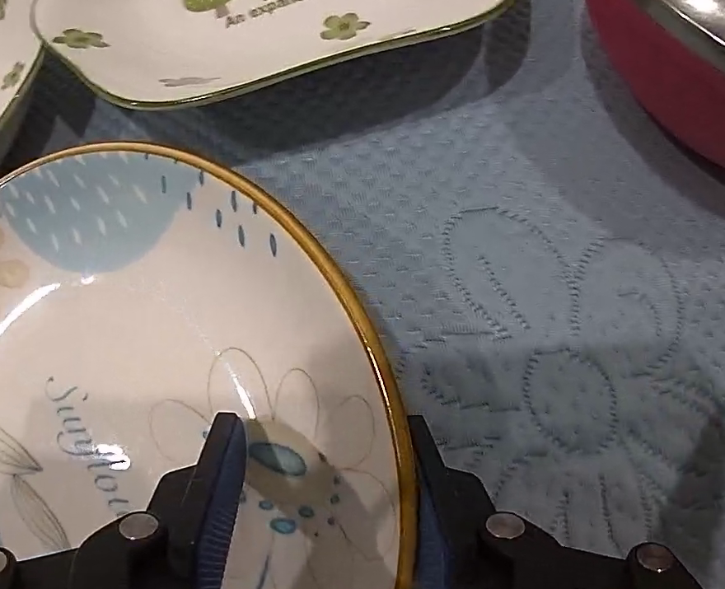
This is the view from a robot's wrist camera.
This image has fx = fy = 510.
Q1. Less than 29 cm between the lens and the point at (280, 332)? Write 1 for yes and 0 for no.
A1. 1

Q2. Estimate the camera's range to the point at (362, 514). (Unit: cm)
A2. 10.6 cm

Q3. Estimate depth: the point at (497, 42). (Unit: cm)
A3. 15.1 cm

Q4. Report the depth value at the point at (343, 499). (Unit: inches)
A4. 4.4 in

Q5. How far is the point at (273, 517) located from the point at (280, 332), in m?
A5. 0.047 m

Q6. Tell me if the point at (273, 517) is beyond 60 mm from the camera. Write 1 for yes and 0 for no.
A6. 1

